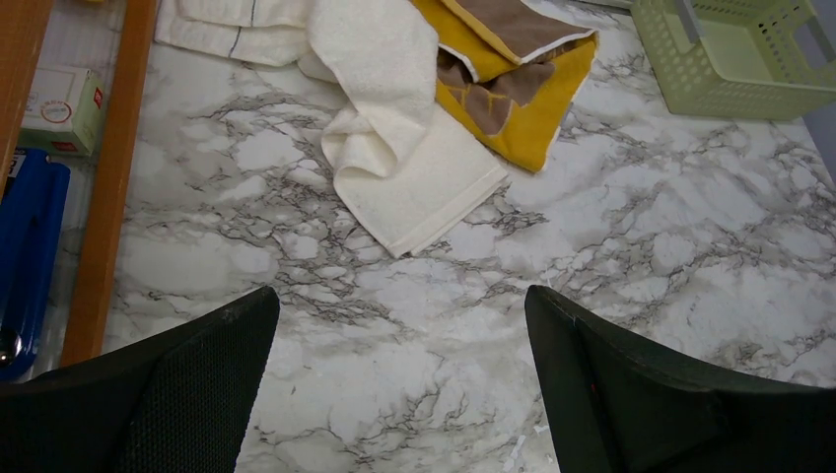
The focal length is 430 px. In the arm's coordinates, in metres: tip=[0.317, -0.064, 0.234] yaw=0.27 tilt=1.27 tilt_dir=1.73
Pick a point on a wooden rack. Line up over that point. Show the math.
Wooden rack: at (106, 197)
Where the gripper would land: (323, 361)
Gap right in the image: about -0.169 m
Gap up in the image: about 0.110 m
Image right, in the arm's axes = (cos(yaw), sin(yaw)) = (cos(0.27), sin(0.27)) = (0.964, 0.267)
Image up, in the arm's axes = (-sin(yaw), cos(yaw)) = (-0.267, 0.964)
Move = gap right * image right + gap up * image up = -0.169 * (0.964, 0.267) + 0.110 * (-0.267, 0.964) = (-0.192, 0.061) m
Target = tip + move = (0.317, -0.064) + (-0.192, 0.061) = (0.125, -0.003) m
Length of the move = sqrt((-0.192)^2 + 0.061^2) = 0.201 m
Already lined up (within 0.02 m)? 0.201 >= 0.02, so no
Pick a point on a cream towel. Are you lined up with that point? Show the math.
Cream towel: at (393, 148)
Where the gripper would land: (323, 361)
Gap right in the image: about 0.046 m
Gap up in the image: about 0.190 m
Image right, in the arm's axes = (cos(yaw), sin(yaw)) = (cos(0.27), sin(0.27)) = (0.964, 0.267)
Image up, in the arm's axes = (-sin(yaw), cos(yaw)) = (-0.267, 0.964)
Move = gap right * image right + gap up * image up = 0.046 * (0.964, 0.267) + 0.190 * (-0.267, 0.964) = (-0.006, 0.195) m
Target = tip + move = (0.317, -0.064) + (-0.006, 0.195) = (0.311, 0.131) m
Length of the move = sqrt((-0.006)^2 + 0.195^2) = 0.195 m
Lined up (within 0.02 m)? 0.195 >= 0.02, so no
